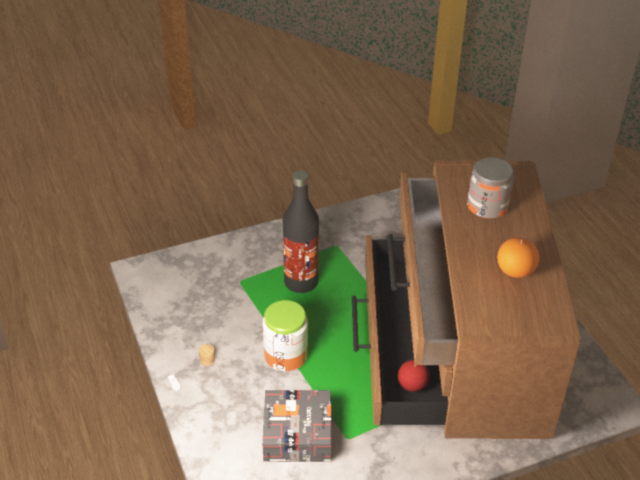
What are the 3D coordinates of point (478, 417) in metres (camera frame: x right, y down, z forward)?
(0.295, 0.331, 1.850)

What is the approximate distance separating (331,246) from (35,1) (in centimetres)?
327.5

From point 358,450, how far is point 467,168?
0.620 metres

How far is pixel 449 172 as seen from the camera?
2.046 meters

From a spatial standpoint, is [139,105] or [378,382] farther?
[139,105]

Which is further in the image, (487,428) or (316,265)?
(316,265)

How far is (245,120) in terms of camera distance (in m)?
4.237

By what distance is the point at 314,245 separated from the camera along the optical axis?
2.095 m

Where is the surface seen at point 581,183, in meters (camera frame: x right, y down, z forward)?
(1.016, -0.219, 3.855)

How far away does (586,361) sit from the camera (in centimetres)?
203.8

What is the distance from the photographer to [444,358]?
1.769 m

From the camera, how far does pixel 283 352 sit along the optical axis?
1965 mm

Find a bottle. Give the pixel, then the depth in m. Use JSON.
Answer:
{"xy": [301, 239], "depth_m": 2.066}

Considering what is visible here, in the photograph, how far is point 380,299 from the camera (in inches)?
84.25

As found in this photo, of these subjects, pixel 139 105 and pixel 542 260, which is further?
pixel 139 105

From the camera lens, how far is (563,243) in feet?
12.090

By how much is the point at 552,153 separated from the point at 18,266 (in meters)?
1.993

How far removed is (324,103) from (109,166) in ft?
3.206
